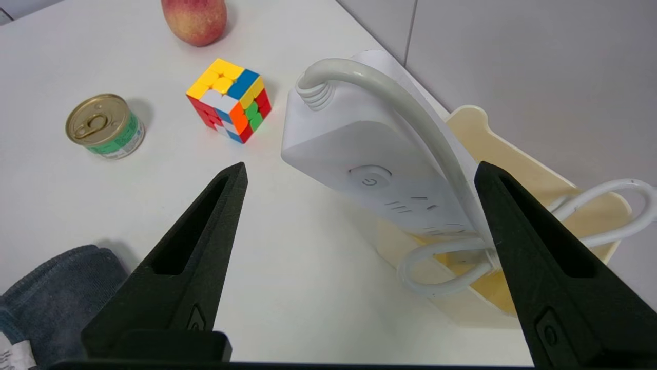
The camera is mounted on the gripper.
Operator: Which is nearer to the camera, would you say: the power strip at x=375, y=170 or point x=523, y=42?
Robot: the power strip at x=375, y=170
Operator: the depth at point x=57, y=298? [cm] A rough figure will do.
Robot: 26 cm
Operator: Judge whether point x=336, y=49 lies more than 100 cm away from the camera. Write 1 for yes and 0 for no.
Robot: 0
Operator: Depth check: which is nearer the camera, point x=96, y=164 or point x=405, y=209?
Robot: point x=405, y=209
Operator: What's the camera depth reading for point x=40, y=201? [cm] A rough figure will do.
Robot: 35 cm
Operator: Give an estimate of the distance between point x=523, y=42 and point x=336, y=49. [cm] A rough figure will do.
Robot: 23 cm
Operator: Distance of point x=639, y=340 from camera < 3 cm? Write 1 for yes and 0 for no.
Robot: 0
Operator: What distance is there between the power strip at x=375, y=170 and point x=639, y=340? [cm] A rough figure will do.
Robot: 9 cm
